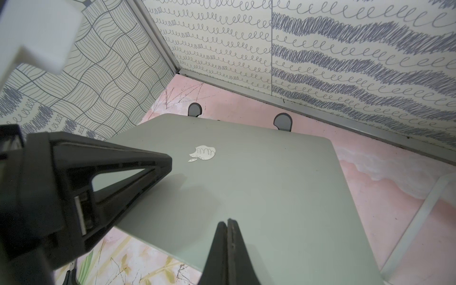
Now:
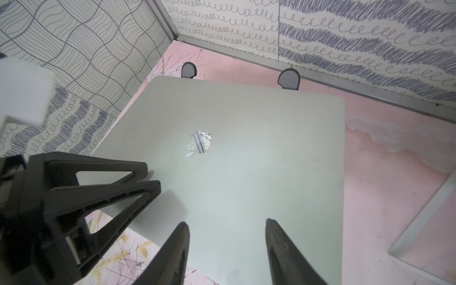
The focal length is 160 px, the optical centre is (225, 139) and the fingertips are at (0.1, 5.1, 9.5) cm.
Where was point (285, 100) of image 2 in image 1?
[281, 141]
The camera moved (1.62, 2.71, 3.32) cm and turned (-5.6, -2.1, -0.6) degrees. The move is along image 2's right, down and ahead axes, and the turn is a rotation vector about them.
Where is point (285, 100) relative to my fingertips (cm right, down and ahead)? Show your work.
In image 1: (281, 141)
Lens distortion: small, but non-square pixels can throw off triangulation
Depth by eye ~ 20.6 cm
Right of the camera ~ 7.7 cm
Down from the camera ~ -4.7 cm
Offset = (right, down, depth) - fingertips = (7.7, -4.7, 20.6) - (0.1, 5.1, 9.5) = (7.6, -9.8, 11.1) cm
Would the fingertips close on that exact spot? no
